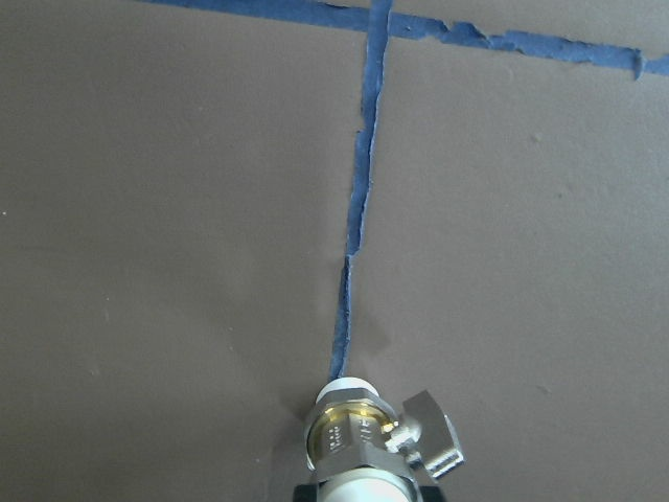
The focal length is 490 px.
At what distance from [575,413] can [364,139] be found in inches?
7.03

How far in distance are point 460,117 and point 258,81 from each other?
3.66 inches

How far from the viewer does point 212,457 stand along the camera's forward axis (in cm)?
23.7

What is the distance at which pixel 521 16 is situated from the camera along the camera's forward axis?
0.220 meters

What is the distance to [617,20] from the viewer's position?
225mm

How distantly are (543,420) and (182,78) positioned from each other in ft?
0.792

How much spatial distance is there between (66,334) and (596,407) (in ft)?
0.869

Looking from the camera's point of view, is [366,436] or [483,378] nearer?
[366,436]

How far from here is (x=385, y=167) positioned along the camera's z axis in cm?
22.4

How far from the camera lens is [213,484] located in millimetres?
239

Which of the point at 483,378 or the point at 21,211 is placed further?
the point at 483,378

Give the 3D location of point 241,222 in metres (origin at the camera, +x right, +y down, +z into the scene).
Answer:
(-0.042, -0.014, 0.222)

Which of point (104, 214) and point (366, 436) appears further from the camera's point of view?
point (104, 214)

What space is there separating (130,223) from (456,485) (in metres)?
0.208

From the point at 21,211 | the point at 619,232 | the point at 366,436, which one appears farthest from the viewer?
the point at 619,232

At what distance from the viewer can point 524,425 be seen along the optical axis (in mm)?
251

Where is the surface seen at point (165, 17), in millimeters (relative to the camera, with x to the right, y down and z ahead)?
(-72, -100, 206)

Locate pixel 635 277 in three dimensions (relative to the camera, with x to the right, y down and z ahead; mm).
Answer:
(152, 12, 245)

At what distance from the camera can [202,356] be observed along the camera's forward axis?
22.9 centimetres

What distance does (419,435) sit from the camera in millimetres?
182

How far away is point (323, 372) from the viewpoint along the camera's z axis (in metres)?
0.236

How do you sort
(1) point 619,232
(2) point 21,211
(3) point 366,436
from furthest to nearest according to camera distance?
(1) point 619,232
(2) point 21,211
(3) point 366,436

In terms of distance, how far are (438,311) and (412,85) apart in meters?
0.107
